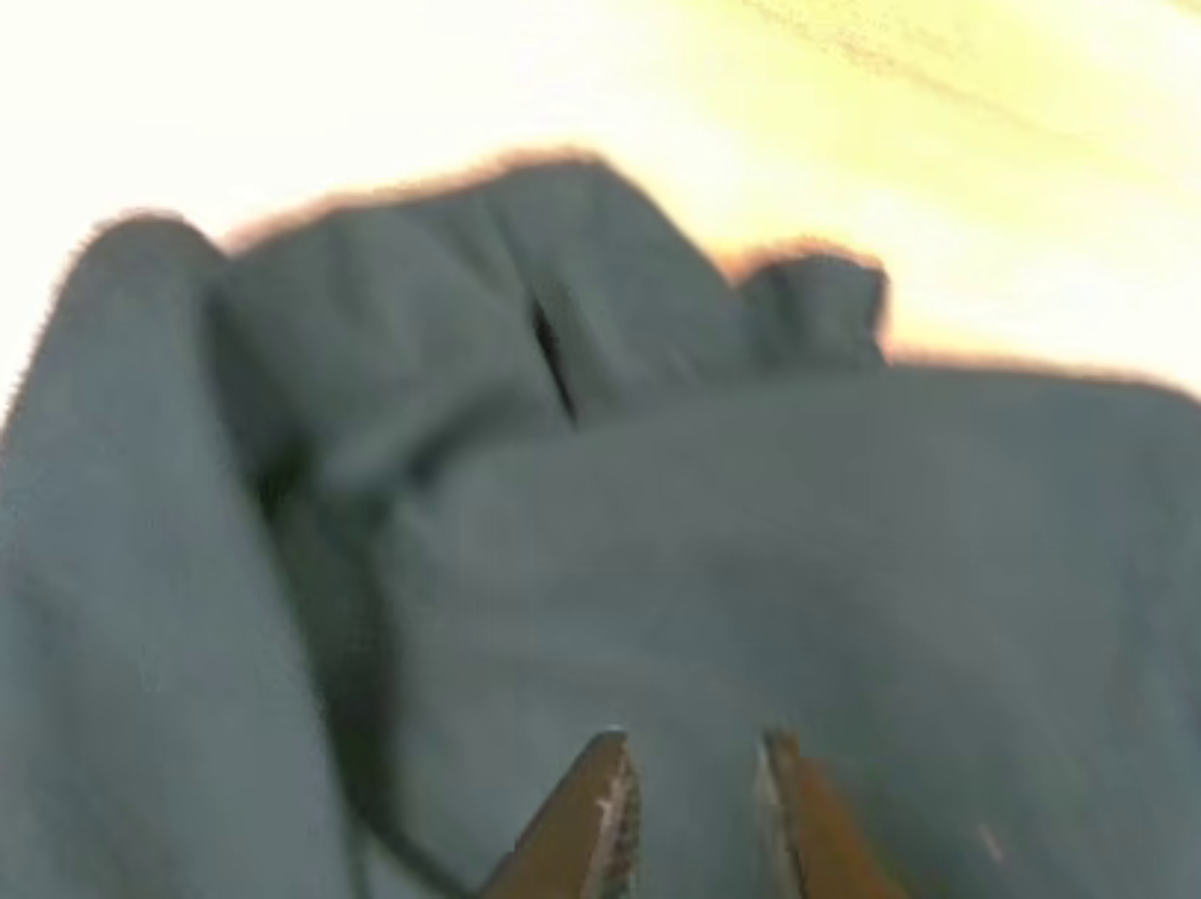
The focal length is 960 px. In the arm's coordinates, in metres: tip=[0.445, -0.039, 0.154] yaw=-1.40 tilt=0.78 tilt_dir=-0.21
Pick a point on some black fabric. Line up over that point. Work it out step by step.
Black fabric: at (462, 492)
Where the gripper would land: (481, 721)
Gap right in the image ≈ -0.009 m
Gap up in the image ≈ 0.055 m
Image right, in the arm's axes = (cos(yaw), sin(yaw)) = (cos(-1.40), sin(-1.40)) = (0.170, -0.985)
Image up, in the arm's axes = (-sin(yaw), cos(yaw)) = (0.985, 0.170)
Move = gap right × image right + gap up × image up = -0.009 × (0.170, -0.985) + 0.055 × (0.985, 0.170) = (0.053, 0.018) m
Goal = tip + move = (0.445, -0.039) + (0.053, 0.018) = (0.498, -0.021) m
Length of the move = √(0.053² + 0.018²) = 0.056 m
Lined up already (within 0.02 m)? 0.056 ≥ 0.02, so no
